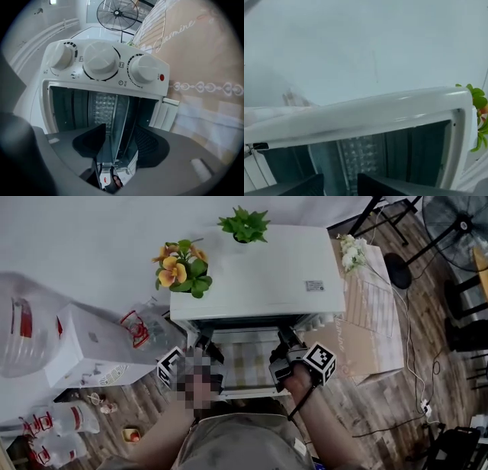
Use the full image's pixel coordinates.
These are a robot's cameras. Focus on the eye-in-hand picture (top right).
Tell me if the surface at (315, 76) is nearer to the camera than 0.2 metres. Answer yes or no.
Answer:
no
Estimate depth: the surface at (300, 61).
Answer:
around 412 millimetres
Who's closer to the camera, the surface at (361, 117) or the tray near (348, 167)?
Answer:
the surface at (361, 117)
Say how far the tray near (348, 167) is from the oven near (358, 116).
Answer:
around 336 millimetres
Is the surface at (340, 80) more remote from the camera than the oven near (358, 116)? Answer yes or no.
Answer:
yes
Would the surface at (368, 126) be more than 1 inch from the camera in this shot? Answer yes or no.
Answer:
yes
